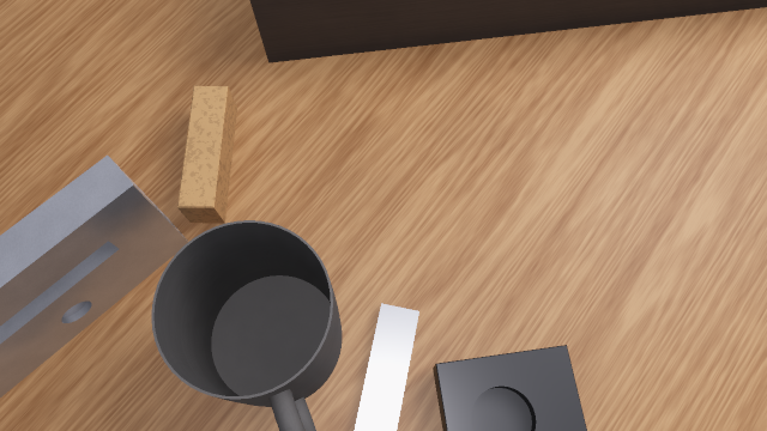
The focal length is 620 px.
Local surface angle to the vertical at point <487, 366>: 90°
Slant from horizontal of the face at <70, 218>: 0°
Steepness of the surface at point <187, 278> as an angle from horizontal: 90°
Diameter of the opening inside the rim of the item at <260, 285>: 7.6 centimetres
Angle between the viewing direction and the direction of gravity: 20°
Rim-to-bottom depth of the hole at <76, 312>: 0.4 centimetres
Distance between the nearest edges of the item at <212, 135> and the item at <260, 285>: 4.0 centimetres
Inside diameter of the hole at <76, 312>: 1.7 centimetres
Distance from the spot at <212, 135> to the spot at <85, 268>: 10.3 centimetres
